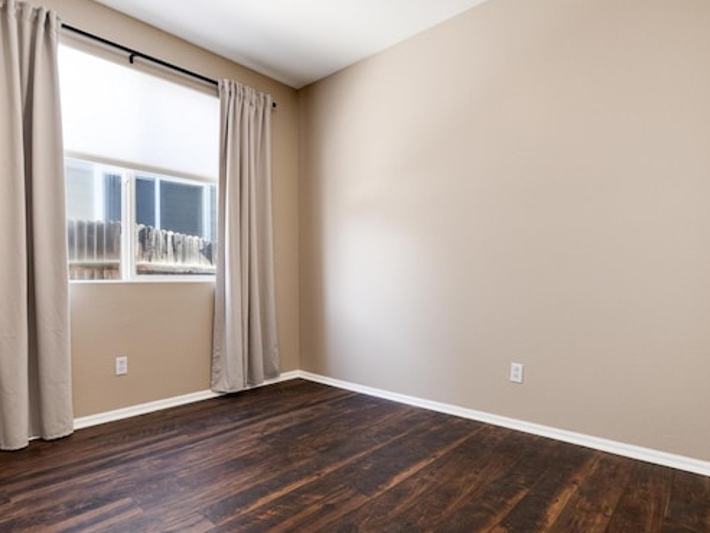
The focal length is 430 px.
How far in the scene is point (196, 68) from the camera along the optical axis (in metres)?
3.29

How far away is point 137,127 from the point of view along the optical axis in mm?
2962

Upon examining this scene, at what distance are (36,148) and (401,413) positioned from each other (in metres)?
2.75

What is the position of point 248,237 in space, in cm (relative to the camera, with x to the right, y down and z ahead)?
(-87, -23, 351)

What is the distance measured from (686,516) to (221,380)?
2.86 metres

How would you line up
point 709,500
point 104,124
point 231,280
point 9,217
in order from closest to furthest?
point 709,500 < point 9,217 < point 104,124 < point 231,280

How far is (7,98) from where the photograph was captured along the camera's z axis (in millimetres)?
2319

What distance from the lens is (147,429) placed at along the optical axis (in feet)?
8.55

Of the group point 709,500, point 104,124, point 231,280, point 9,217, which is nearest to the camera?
point 709,500

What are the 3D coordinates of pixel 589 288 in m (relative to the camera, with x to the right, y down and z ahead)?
(1.29, 0.12, 2.44)

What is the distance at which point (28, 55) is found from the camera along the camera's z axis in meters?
2.40

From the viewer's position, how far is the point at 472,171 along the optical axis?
2906 mm

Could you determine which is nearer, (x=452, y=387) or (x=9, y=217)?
(x=9, y=217)

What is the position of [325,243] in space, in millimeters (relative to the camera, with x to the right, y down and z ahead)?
(-266, -200, 3839)

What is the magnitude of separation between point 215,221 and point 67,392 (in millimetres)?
1582

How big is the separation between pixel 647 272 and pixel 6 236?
337 cm

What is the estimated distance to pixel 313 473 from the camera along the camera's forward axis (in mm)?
2043

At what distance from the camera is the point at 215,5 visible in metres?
2.81

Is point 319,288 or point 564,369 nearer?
point 564,369

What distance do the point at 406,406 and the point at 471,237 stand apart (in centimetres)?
129

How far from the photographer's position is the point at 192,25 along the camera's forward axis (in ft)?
9.94

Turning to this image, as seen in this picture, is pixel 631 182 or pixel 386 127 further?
pixel 386 127

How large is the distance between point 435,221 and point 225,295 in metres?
1.68
